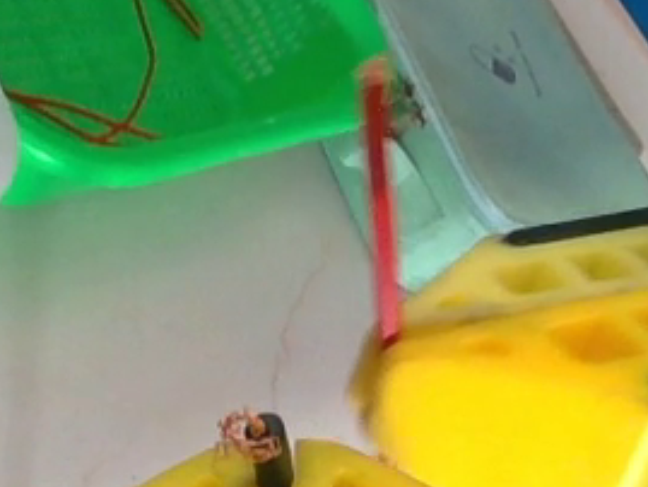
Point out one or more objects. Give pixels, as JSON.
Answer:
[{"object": "thin black cable", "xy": [268, 480]}]

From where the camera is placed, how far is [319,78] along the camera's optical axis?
20.68 inches

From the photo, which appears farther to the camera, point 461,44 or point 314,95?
point 461,44

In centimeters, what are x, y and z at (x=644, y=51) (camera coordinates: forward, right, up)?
(71.1, 23.8, 14.4)

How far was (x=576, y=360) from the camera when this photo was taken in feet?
0.439

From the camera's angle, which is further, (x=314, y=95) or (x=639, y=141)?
(x=639, y=141)

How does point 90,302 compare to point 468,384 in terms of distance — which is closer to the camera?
point 468,384

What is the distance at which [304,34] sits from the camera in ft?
1.757

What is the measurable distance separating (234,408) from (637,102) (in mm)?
420

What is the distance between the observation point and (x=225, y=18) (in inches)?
22.02

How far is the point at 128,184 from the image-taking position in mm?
369

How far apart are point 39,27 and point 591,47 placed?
0.435m

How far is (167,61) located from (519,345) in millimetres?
437

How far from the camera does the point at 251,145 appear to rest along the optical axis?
42.4cm

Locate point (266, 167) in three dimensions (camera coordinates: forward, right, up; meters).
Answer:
(0.562, -0.035, 0.046)

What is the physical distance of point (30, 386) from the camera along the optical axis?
1.319 feet

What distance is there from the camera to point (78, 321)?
431 millimetres

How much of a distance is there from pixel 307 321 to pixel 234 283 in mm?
49
